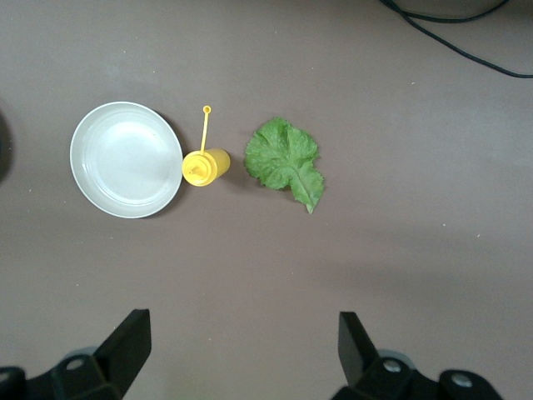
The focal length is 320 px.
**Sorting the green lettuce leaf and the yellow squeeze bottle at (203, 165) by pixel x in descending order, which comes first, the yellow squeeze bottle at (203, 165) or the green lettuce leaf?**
the green lettuce leaf

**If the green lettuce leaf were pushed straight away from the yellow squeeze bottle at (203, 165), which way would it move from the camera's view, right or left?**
right

